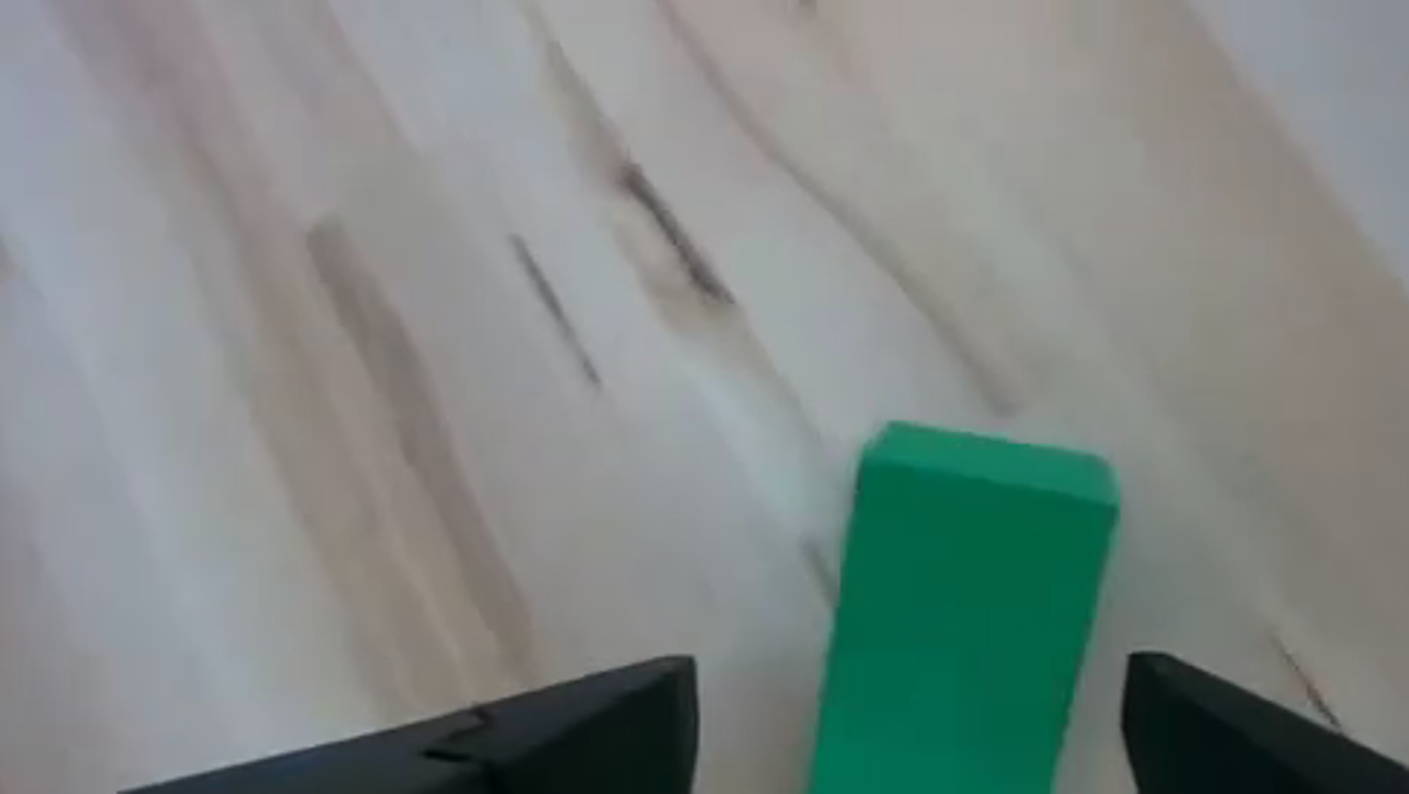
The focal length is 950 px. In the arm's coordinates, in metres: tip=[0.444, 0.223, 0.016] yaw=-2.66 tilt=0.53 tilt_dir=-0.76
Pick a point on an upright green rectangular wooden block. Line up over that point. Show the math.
Upright green rectangular wooden block: pixel (952, 678)
Spot straight below the gripper: (916, 699)
Error right in the image: about 0.004 m
Error up in the image: about 0.003 m
Image right, in the arm's axes = (cos(yaw), sin(yaw)) = (cos(-2.66), sin(-2.66)) = (-0.886, -0.463)
Image up, in the arm's axes = (-sin(yaw), cos(yaw)) = (0.463, -0.886)
Move = error right * image right + error up * image up = 0.004 * (-0.886, -0.463) + 0.003 * (0.463, -0.886) = (-0.002, -0.005) m
Target = tip + move = (0.444, 0.223) + (-0.002, -0.005) = (0.442, 0.218) m
Length of the move = sqrt((-0.002)^2 + (-0.005)^2) = 0.005 m
Lined up to begin with (within 0.02 m)? 0.005 < 0.02, so yes
